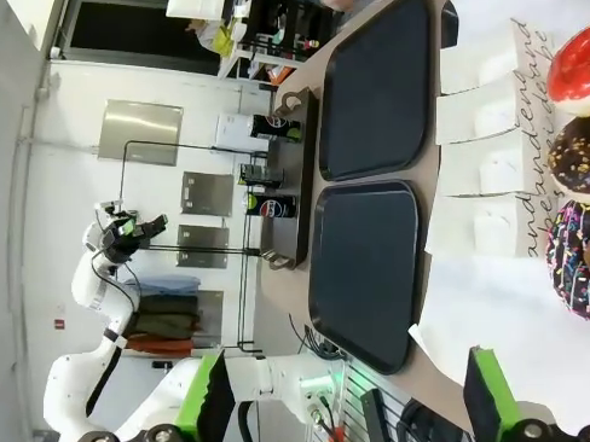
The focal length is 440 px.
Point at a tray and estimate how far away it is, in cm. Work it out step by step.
Pixel: (366, 224)
Opposite edges: (362, 360), (365, 183)
Size in pixels = sqrt((365 - 362)^2 + (360 - 183)^2) = 177 px
Actual size ≈ 27.3 cm
Distance = focal length * actual size / size in pixels = 440 * 27.3 / 177 = 67.9 cm
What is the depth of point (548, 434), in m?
0.089
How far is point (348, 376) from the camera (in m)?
0.997
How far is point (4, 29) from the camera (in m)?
2.147
